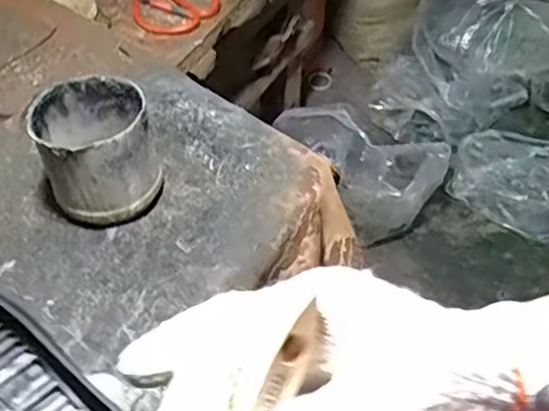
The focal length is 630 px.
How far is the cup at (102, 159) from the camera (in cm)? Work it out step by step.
Edge pixels: (95, 75), (95, 226)
Real size: about 12.2 cm
Size in pixels = 226 - 75 = 151 px
Depth = focal length * real size / size in pixels = 630 * 12.2 / 151 = 50.9 cm
